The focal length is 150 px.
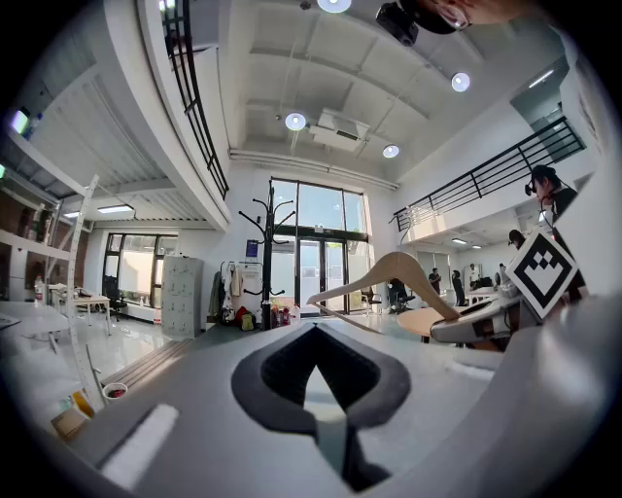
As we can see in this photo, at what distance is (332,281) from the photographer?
4274mm

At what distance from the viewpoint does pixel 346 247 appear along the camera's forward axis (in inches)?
179.55

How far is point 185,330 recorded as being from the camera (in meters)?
2.259

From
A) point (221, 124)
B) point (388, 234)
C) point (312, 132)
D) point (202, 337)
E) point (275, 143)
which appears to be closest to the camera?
point (202, 337)

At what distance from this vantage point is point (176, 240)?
9.545ft

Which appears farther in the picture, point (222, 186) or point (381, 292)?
point (381, 292)

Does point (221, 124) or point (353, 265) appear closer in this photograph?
point (221, 124)

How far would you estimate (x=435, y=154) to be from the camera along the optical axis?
3.184m

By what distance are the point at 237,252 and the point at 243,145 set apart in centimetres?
324.3

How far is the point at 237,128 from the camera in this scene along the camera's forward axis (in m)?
3.001

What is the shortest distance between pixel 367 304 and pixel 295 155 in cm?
504.3

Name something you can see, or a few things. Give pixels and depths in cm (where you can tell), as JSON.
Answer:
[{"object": "hanger", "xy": [389, 276]}, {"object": "coat rack", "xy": [268, 243], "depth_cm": 85.2}]

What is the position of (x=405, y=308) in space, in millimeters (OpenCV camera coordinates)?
(2825, 1831, 3845)

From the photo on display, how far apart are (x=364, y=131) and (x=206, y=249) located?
16.713ft

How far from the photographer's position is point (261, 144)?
12.638 feet

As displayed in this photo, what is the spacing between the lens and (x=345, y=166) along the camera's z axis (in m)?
4.486

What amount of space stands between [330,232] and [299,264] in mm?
1366

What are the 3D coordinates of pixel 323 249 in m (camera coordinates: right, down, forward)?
(0.316, 0.026, 4.389)
